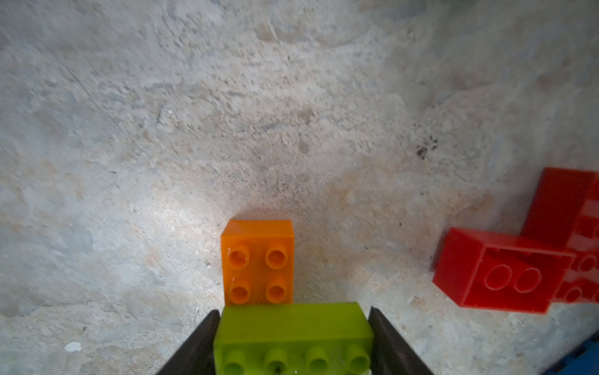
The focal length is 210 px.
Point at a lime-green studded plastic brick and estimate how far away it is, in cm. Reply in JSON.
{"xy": [271, 339], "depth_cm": 7.4}
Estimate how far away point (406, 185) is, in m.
0.099
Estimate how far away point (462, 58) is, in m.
0.086
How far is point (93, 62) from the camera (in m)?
0.079
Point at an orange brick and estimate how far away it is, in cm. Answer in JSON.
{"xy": [256, 242], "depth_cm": 8.4}
